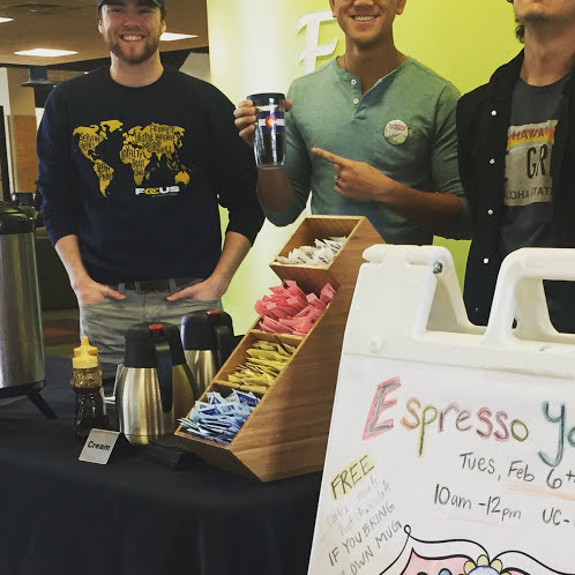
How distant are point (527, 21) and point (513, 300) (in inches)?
42.2

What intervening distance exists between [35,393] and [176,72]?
933 mm

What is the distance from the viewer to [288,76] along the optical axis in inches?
152

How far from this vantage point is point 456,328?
1.26 metres

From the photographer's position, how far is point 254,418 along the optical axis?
1.41 m

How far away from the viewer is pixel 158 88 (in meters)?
2.40

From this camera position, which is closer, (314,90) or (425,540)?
(425,540)

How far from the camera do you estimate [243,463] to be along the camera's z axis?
1.41 metres

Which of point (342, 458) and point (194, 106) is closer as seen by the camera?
point (342, 458)

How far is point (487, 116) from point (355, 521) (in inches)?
45.2

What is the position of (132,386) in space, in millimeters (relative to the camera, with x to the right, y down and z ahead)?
(-246, 156, 1605)

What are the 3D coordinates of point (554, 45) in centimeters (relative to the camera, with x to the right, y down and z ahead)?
(56, -51, 206)

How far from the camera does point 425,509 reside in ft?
3.77

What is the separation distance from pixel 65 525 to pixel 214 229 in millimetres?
1070

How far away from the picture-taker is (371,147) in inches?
89.2

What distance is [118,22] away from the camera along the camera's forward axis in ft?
7.62

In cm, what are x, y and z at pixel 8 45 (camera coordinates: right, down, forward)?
(-407, -354, 1464)

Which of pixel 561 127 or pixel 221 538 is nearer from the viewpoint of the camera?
pixel 221 538

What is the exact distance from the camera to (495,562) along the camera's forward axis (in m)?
1.07

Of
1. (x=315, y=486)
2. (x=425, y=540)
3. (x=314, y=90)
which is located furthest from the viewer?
(x=314, y=90)

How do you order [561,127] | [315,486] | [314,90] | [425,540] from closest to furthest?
[425,540], [315,486], [561,127], [314,90]

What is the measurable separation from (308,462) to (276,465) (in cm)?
6

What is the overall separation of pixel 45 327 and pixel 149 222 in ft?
22.0
